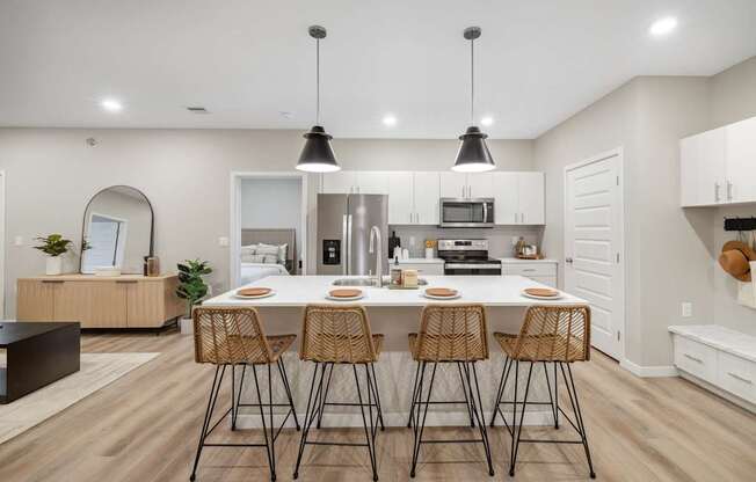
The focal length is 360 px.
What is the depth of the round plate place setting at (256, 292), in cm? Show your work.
Edge pixels: (237, 292), (271, 292)
Physical size ≈ 20.9 cm
Size in pixels = 271 - 237 = 34 px
Distance = focal length × physical size / size in pixels = 360 × 20.9 / 34 = 221.3 cm
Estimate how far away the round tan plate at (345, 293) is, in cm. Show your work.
Edge pixels: (328, 293), (362, 293)
Physical size ≈ 19.7 cm
Size in pixels = 362 - 328 = 34 px
Distance = focal length × physical size / size in pixels = 360 × 19.7 / 34 = 208.6 cm
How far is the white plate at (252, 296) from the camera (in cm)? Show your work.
Edge pixels: (234, 295), (274, 294)
Physical size ≈ 23.4 cm
Size in pixels = √((274 - 234)² + (295 - 294)²) = 40 px
Distance = focal length × physical size / size in pixels = 360 × 23.4 / 40 = 210.6 cm
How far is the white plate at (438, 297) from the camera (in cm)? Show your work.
Edge pixels: (421, 295), (460, 297)
Physical size ≈ 22.4 cm
Size in pixels = √((460 - 421)² + (297 - 295)²) = 39 px
Distance = focal length × physical size / size in pixels = 360 × 22.4 / 39 = 206.8 cm
